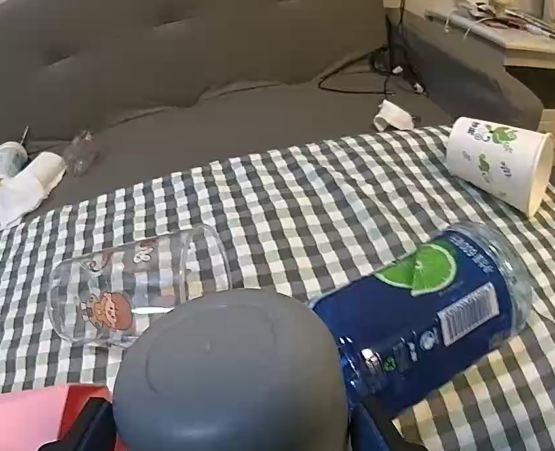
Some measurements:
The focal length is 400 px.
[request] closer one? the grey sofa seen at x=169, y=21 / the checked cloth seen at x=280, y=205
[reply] checked cloth
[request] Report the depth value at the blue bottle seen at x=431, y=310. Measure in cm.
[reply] 15.9
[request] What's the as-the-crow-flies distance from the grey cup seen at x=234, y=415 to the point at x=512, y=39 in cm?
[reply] 117.3
